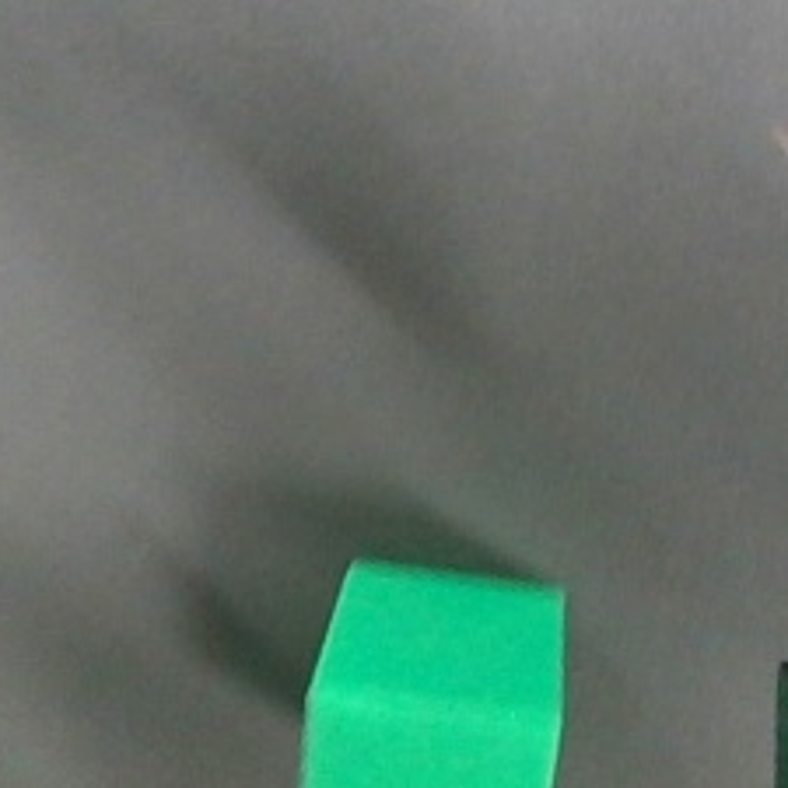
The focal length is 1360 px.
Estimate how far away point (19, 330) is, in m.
0.208
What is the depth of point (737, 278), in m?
0.197
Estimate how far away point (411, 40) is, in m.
0.191
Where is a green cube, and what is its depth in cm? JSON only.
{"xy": [432, 716], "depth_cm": 18.6}
